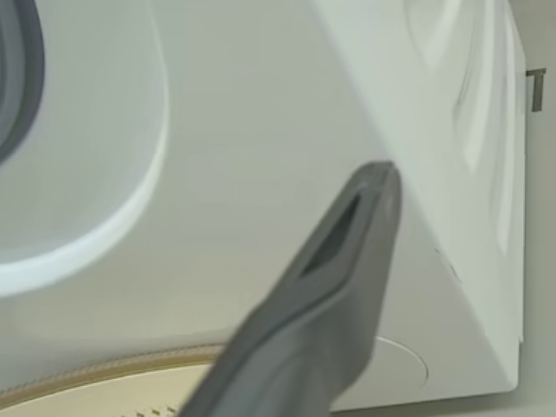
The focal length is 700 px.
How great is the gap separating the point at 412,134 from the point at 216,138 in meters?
0.092

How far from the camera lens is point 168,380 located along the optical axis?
0.506 metres

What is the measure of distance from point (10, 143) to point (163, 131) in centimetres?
10.0

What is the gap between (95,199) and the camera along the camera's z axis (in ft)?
1.395

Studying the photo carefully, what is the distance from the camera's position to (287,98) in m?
0.317

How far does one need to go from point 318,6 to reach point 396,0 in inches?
3.66

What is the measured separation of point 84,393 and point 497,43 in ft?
1.329

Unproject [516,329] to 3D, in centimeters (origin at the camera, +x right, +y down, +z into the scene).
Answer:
(16.7, 9.1, 49.4)

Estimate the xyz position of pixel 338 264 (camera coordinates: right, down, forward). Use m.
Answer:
(0.007, 0.007, 0.083)

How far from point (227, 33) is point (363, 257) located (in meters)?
0.229

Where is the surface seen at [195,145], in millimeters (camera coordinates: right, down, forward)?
(-37, -29, 351)

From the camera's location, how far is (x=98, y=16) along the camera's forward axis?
331mm

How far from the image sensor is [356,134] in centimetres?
32.3

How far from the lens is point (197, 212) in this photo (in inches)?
15.30

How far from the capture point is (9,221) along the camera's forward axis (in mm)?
461

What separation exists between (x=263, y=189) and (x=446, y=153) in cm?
10.6

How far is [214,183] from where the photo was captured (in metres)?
0.369

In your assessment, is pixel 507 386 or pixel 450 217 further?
pixel 507 386

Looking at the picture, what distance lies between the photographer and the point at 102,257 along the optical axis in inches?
17.10
